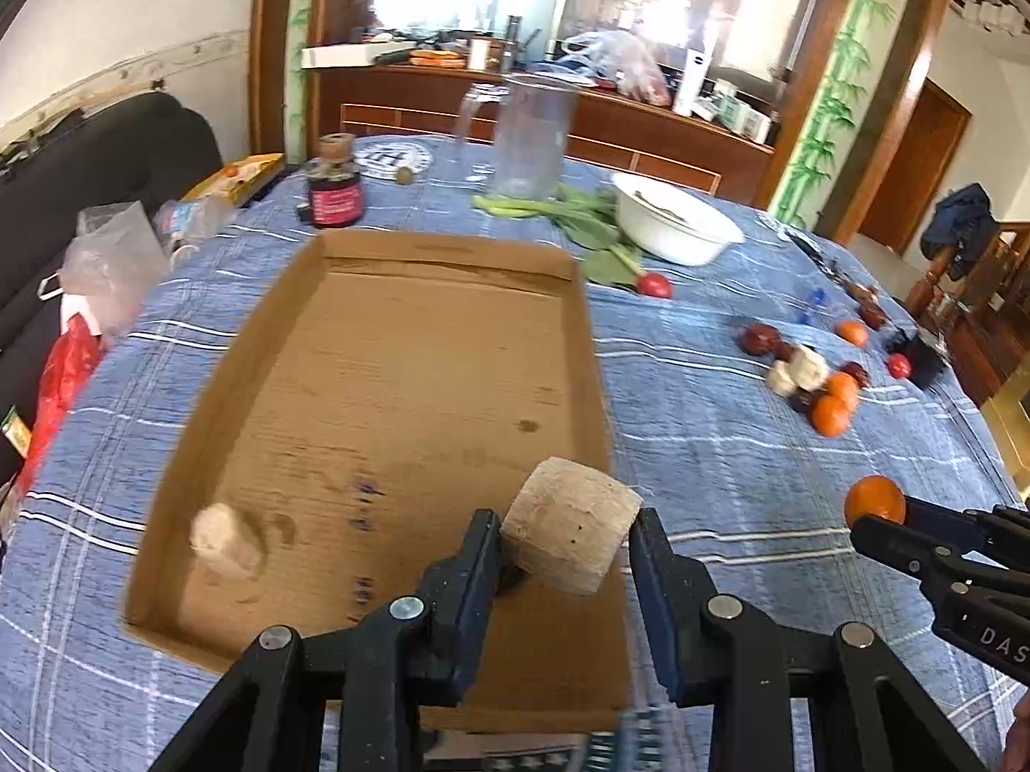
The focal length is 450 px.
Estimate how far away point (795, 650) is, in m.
0.066
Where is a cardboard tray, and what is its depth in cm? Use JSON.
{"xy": [392, 357], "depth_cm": 26.7}
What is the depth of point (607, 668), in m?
0.156
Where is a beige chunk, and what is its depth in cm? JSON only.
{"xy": [571, 525], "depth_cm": 10.8}
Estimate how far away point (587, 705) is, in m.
0.159
